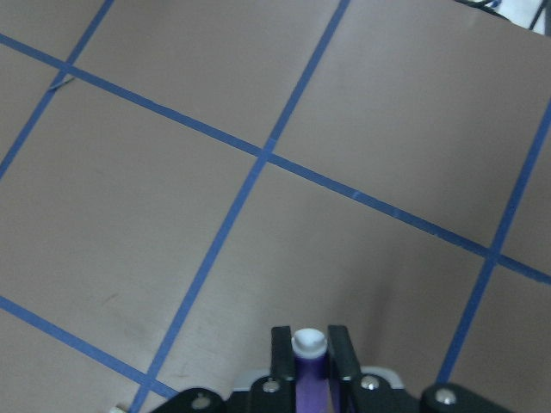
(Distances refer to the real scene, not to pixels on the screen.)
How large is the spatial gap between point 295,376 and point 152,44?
1.353 ft

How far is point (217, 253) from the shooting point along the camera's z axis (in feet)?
1.267

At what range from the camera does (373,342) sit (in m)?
0.365

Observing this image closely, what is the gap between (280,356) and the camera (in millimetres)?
128

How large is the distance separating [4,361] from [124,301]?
0.409ft

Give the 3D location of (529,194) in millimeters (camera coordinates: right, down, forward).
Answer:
(243, -13, 385)

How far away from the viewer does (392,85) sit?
412mm

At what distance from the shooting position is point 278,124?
16.11 inches

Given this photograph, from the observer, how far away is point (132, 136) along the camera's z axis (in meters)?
0.413

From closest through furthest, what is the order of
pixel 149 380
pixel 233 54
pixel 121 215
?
pixel 149 380 < pixel 121 215 < pixel 233 54

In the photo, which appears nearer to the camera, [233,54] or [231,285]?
[231,285]

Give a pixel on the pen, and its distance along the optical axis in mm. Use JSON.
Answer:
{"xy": [311, 366], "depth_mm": 128}

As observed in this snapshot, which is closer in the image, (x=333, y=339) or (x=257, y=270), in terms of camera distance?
(x=333, y=339)

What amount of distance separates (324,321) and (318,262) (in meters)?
0.054

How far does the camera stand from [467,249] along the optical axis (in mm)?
378

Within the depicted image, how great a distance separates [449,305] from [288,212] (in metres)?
0.172

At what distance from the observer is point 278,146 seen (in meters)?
0.405

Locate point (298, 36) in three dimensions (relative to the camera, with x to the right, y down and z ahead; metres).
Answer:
(0.022, -0.184, 0.427)
